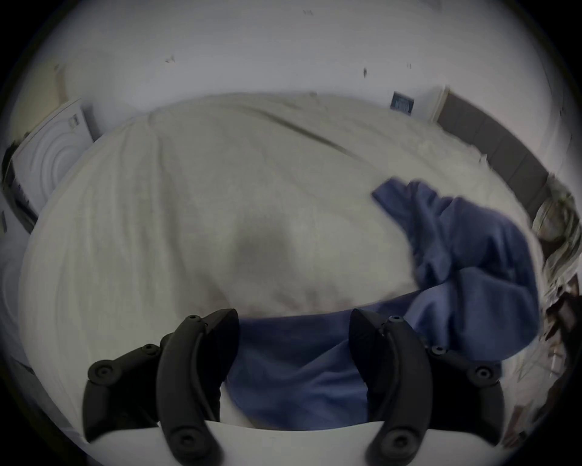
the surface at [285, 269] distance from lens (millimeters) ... 131
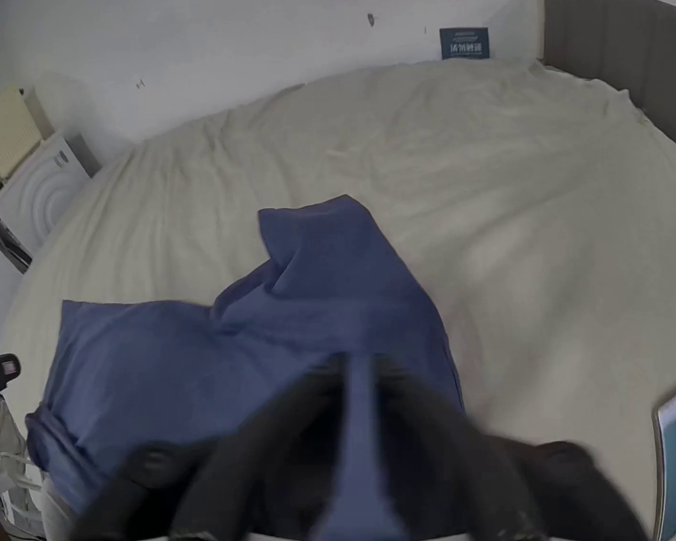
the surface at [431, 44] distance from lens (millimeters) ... 647
